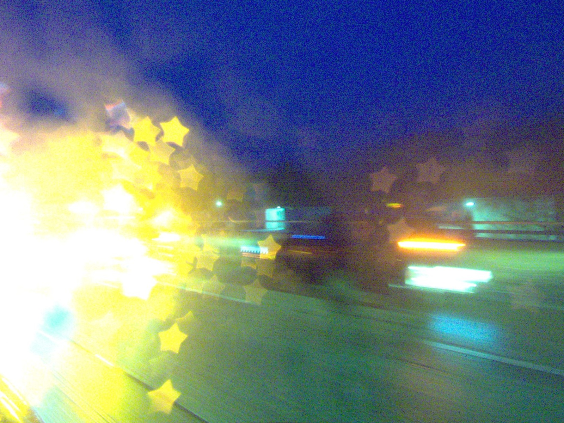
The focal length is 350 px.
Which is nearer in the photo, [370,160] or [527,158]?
[527,158]

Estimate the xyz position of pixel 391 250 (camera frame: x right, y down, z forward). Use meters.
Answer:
(1.58, 0.55, 5.12)

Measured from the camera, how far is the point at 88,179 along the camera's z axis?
29006 mm

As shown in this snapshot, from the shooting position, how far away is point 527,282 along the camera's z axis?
6056mm

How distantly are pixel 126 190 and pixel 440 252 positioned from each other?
28.9m

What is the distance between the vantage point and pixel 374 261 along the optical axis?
17.0 ft

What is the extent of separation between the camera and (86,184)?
87.6ft

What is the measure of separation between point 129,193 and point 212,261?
68.6 feet

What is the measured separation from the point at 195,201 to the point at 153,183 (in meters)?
49.2

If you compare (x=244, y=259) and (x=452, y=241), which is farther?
(x=244, y=259)

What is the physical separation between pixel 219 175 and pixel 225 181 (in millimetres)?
2955

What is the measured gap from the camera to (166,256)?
6.52 meters

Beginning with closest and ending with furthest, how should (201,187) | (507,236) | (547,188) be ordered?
1. (507,236)
2. (547,188)
3. (201,187)

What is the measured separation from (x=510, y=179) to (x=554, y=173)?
1510 centimetres

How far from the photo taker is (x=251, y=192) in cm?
6698

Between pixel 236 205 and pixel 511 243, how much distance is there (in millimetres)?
63791

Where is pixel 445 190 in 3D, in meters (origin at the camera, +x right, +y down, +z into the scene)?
(17.66, -2.25, 38.15)

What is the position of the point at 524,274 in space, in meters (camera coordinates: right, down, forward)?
(4.23, 1.07, 6.15)

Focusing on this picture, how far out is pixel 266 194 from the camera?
69.0m

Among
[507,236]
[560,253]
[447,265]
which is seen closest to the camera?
[447,265]

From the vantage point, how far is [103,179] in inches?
1095

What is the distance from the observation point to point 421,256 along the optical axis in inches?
188

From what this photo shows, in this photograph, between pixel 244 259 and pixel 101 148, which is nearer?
pixel 101 148
